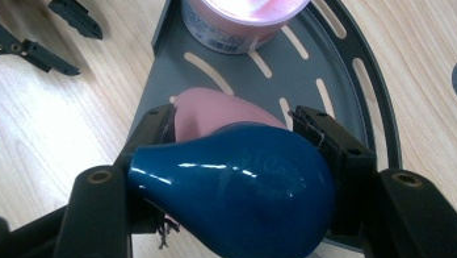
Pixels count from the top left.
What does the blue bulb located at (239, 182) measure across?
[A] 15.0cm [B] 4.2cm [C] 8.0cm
B
